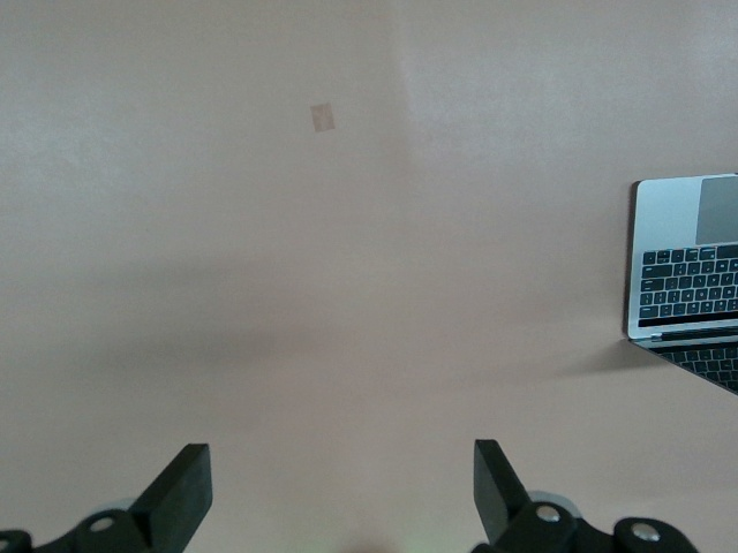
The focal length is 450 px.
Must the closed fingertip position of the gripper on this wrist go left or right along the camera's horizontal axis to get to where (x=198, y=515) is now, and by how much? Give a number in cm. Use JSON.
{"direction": "left", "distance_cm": 4.5}

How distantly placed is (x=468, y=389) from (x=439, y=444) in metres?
0.090

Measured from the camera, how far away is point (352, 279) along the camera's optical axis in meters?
0.563

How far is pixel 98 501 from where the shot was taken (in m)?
0.619

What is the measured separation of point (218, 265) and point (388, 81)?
29.9cm

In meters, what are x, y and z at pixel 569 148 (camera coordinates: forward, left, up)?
(0.539, -0.239, 0.162)

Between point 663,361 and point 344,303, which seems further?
point 663,361

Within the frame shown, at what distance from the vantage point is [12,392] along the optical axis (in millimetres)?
575

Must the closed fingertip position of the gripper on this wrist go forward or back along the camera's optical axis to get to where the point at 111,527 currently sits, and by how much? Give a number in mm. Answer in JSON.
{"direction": "back", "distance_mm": 63}

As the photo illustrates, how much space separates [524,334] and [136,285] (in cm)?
50.0

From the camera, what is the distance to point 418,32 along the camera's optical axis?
501mm

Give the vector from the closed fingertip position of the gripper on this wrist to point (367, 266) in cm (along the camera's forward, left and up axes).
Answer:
(39.6, -0.4, 8.1)

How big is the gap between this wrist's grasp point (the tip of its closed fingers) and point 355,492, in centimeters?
53.0

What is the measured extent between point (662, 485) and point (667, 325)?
0.847ft

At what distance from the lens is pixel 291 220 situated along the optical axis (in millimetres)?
543

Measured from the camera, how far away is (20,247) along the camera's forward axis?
53.3 centimetres

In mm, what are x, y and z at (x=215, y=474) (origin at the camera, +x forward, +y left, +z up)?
(617, 219, -268)

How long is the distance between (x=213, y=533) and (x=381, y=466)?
0.263 metres

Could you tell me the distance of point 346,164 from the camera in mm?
531

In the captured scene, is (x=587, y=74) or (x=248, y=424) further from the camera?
(x=248, y=424)

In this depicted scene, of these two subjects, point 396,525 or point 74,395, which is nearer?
point 74,395

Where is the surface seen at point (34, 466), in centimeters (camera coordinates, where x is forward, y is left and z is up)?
(60.0, 45.9, -25.0)

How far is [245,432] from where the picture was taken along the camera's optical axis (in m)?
0.605

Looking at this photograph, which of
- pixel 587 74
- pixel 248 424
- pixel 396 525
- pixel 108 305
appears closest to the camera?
pixel 587 74

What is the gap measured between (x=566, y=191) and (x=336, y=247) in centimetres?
29.4

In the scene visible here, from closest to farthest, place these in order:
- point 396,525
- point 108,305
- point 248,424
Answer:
point 108,305 → point 248,424 → point 396,525

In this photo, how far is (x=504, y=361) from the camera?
1.971ft
